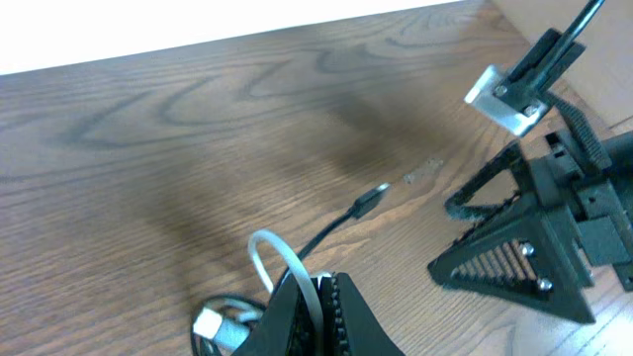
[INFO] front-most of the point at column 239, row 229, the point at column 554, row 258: point at column 554, row 258
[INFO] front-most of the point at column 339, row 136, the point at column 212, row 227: point at column 212, row 227
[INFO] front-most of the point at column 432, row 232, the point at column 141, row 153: point at column 141, row 153
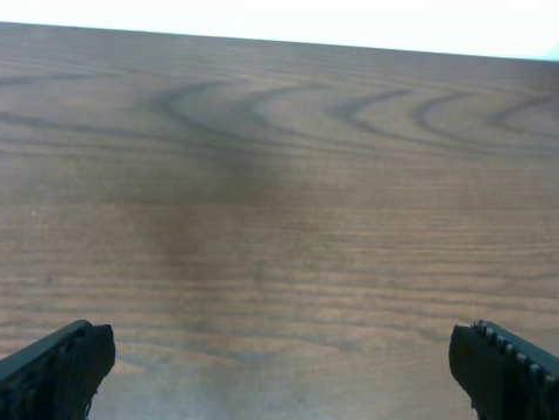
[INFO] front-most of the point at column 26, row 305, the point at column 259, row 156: point at column 26, row 305
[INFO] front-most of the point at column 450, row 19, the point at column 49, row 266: point at column 49, row 266
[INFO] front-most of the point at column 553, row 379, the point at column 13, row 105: point at column 553, row 379
